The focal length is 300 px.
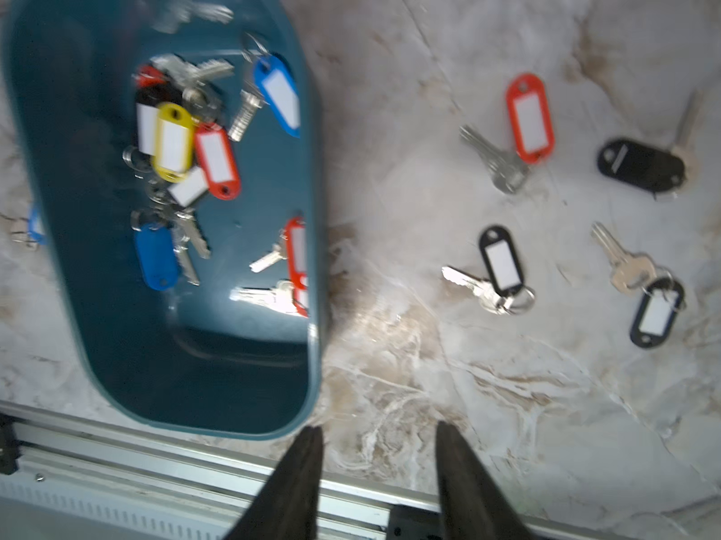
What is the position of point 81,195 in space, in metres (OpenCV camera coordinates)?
(-0.171, -0.043, 0.199)

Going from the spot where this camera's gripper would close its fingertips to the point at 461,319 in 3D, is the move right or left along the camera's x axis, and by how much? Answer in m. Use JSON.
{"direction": "right", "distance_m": 0.070}

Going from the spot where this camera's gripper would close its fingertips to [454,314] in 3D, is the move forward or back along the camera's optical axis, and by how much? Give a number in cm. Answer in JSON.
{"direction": "forward", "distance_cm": 13.0}

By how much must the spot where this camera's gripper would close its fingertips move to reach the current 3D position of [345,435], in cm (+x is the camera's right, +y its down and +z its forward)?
(-1.9, 8.8, 18.0)

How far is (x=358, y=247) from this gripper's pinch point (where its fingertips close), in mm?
146

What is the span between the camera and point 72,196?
0.196 m

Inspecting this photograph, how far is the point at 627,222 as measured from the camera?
0.186 metres

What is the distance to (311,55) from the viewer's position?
19.7cm

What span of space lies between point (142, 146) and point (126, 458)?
303 mm

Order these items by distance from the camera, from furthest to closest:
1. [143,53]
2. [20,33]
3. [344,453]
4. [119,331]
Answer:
[344,453] → [119,331] → [143,53] → [20,33]

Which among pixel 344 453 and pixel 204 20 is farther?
pixel 344 453

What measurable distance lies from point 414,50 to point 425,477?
314 mm

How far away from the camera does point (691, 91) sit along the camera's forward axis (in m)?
0.162

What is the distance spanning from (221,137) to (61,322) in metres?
0.240

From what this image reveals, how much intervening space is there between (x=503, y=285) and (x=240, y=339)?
0.214 metres

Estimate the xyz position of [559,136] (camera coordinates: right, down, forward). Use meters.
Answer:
(0.125, -0.078, 0.181)

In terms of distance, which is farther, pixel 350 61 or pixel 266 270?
pixel 266 270

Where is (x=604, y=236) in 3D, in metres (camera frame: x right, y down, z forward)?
(0.163, -0.021, 0.190)

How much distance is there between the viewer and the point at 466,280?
216 mm

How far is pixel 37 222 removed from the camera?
0.891ft

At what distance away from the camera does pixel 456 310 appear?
22.4 cm

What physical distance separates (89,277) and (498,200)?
0.892 ft

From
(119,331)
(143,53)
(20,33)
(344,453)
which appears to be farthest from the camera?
(344,453)

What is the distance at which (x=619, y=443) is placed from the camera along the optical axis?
0.743 feet

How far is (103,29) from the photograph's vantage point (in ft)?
0.618

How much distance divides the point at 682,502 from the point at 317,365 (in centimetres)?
31.8

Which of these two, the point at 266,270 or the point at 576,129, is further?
the point at 266,270
